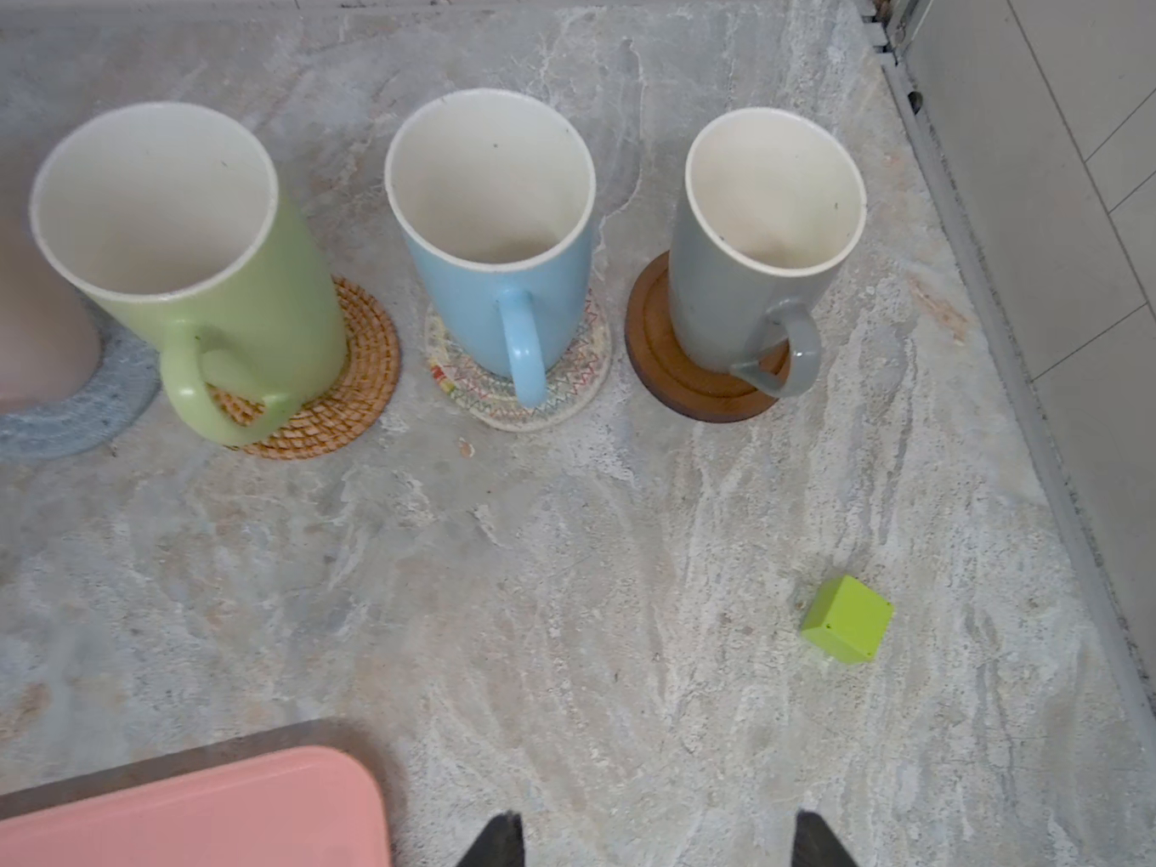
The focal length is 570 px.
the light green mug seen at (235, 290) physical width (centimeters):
8
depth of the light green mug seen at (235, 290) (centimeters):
21
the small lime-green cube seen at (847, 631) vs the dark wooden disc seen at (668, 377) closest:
small lime-green cube
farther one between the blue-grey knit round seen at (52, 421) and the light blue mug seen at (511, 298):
blue-grey knit round
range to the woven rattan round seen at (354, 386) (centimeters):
31
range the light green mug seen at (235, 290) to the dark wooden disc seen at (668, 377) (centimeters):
20
